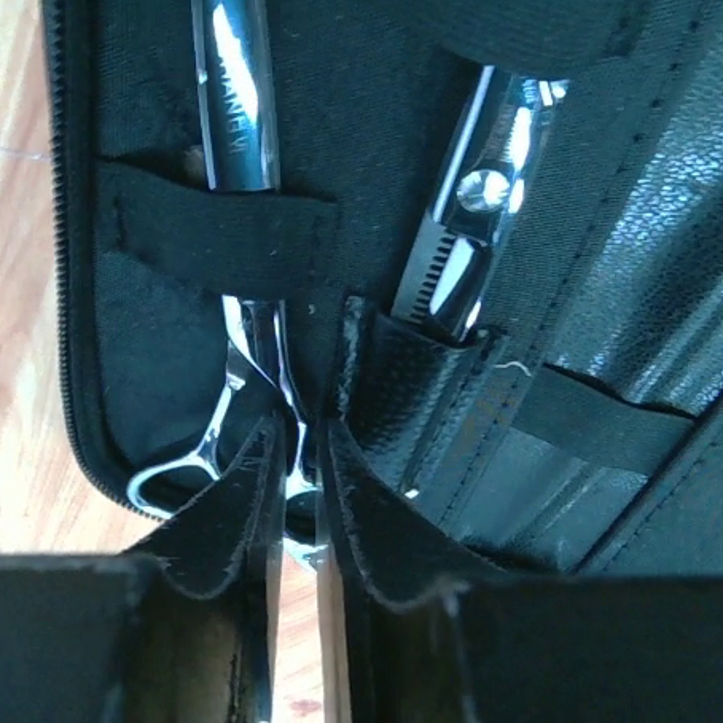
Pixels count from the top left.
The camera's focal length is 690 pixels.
Please say if the black case near 691,413 is on the left or right of the tool.
Answer: Right for the black case near 691,413.
